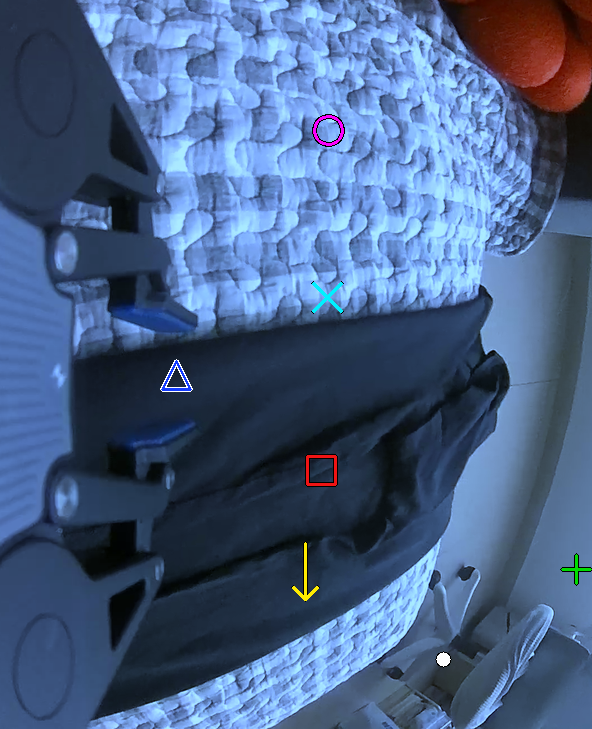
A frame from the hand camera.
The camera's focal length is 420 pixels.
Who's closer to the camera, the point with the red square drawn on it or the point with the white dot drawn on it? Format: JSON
{"result": "point with the red square drawn on it"}

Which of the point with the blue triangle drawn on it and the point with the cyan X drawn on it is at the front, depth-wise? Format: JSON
{"result": "point with the blue triangle drawn on it"}

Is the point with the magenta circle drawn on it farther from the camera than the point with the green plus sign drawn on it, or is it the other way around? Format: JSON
{"result": "point with the green plus sign drawn on it"}

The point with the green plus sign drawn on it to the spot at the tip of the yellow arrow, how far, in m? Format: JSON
{"result_m": 2.111}

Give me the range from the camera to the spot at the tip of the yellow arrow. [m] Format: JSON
{"result_m": 0.254}

